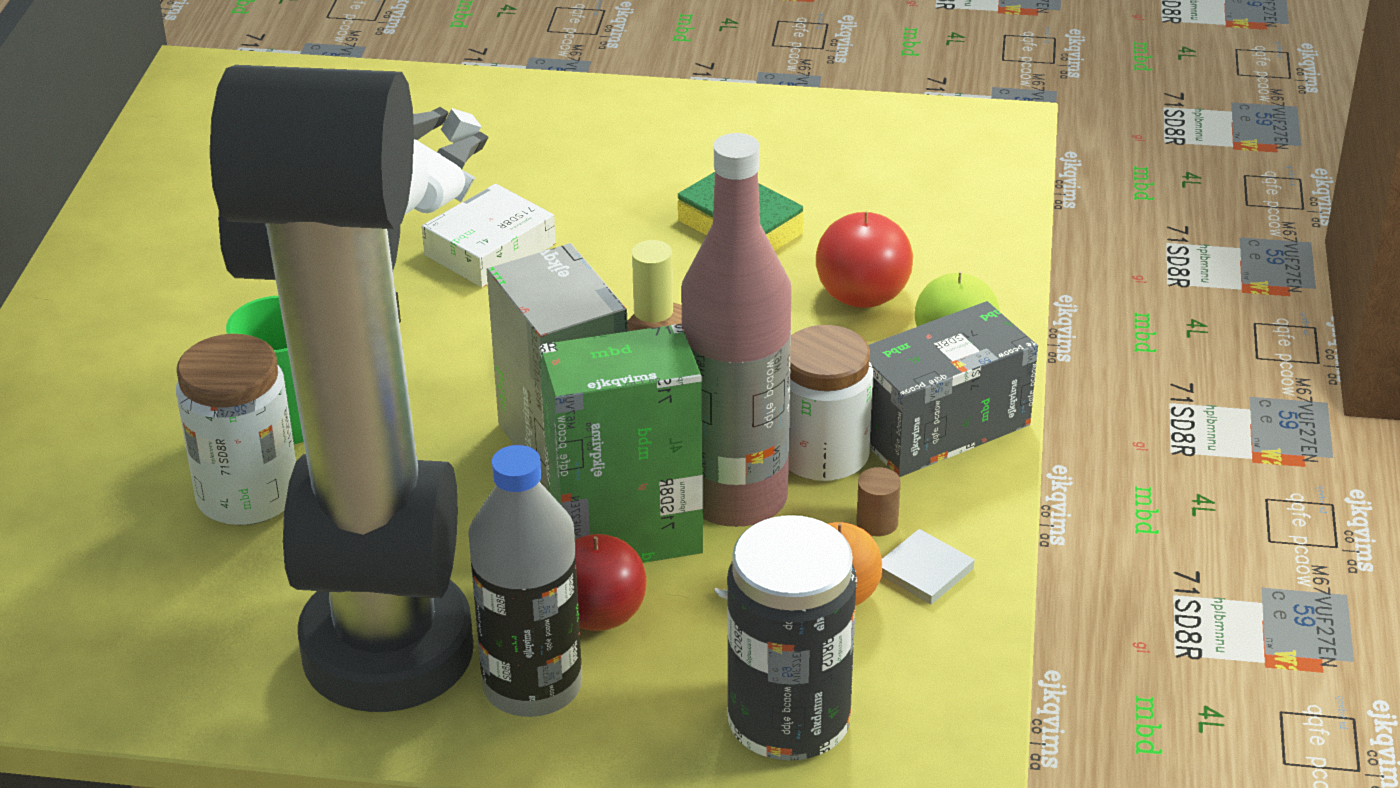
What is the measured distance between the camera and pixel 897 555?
1707mm

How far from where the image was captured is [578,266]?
1748 mm

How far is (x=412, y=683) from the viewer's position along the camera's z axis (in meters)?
1.59

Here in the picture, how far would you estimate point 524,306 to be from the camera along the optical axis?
171.1 cm

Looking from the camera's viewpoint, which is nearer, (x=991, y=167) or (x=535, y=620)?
(x=535, y=620)

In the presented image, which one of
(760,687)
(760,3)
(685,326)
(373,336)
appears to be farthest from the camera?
(760,3)

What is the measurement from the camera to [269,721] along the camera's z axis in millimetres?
1598

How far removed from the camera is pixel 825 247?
1.92 meters

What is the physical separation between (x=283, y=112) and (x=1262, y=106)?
2259mm

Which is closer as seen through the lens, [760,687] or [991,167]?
[760,687]

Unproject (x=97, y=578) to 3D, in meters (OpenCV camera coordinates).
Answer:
(-0.426, 0.130, 1.708)

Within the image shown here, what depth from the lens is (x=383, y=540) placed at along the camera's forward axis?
1529mm

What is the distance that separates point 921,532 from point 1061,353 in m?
1.22

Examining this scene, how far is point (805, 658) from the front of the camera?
1.50 metres

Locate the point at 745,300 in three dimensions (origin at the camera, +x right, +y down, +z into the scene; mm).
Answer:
(31, -63, 1626)

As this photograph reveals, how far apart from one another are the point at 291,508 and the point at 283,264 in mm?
204

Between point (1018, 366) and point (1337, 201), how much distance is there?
1343 millimetres
